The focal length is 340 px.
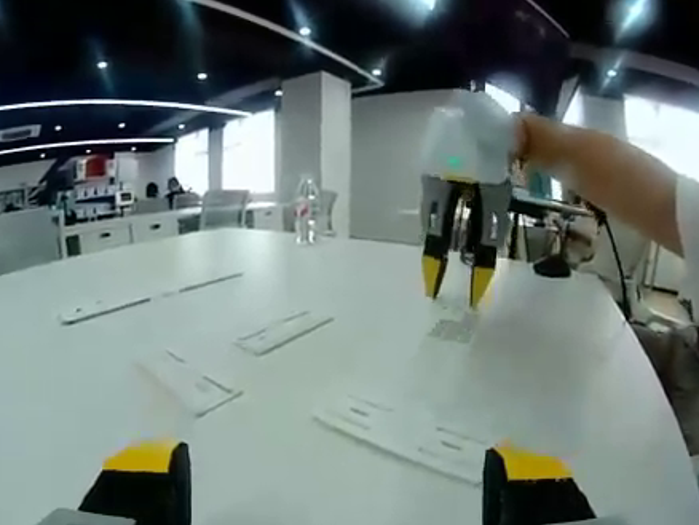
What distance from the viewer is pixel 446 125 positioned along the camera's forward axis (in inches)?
9.65

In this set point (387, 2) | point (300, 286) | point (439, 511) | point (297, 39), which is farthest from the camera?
point (297, 39)

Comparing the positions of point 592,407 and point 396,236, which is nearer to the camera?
point 592,407

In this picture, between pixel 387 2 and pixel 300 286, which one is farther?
pixel 387 2

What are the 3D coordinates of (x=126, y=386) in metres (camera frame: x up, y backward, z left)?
(-0.091, -0.200, 0.166)

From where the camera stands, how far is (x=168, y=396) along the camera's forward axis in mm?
197

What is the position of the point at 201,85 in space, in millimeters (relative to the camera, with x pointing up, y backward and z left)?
(2699, -4202, 2141)

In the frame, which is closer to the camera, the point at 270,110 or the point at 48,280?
the point at 48,280

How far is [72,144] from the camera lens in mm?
4593

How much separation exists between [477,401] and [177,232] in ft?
8.106

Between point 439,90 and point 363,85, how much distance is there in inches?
45.82

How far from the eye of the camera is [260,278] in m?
0.513

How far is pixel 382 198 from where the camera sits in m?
5.115

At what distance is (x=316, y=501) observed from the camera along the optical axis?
0.418 feet

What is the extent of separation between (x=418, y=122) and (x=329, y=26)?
7.020ft

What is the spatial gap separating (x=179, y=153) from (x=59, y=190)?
2603 millimetres

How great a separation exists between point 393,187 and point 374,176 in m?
0.360

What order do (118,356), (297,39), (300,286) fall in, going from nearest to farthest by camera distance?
(118,356) < (300,286) < (297,39)

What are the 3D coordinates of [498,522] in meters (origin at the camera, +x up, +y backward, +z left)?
(-0.065, -0.061, -0.040)

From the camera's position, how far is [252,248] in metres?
0.793

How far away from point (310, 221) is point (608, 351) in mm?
703

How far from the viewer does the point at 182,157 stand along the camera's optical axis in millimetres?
5853

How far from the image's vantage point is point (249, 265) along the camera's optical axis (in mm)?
598
